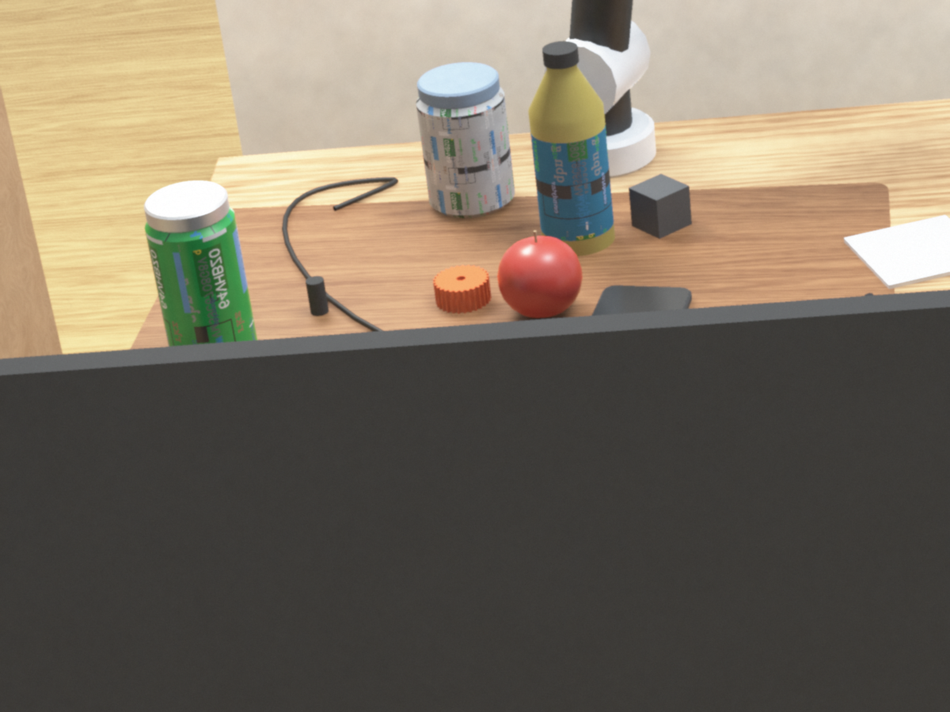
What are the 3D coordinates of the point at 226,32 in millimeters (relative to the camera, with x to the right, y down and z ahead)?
(-257, -335, 2317)

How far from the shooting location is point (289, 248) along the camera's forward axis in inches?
78.77

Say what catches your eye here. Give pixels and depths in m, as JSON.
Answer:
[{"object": "bottle", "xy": [571, 155], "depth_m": 1.890}, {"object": "gear", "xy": [462, 289], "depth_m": 1.863}]

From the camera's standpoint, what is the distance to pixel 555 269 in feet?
5.941

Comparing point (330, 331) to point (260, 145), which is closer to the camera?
point (330, 331)

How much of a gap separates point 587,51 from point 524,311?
304mm

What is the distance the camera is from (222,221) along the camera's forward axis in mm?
1769

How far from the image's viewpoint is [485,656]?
140.3 cm

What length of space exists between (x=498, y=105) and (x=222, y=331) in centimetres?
35.5

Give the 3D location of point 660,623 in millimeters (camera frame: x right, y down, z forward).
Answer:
(115, 166, 1384)

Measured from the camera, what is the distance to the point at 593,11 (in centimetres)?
200.0

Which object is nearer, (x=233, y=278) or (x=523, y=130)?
(x=233, y=278)

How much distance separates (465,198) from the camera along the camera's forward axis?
200.9 centimetres

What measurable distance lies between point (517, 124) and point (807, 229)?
1.649 feet

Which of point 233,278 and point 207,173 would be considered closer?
point 233,278

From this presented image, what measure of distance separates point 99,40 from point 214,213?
8.569 feet

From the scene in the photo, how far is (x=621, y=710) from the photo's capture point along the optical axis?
4.657 feet

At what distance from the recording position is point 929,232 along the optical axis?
74.67 inches
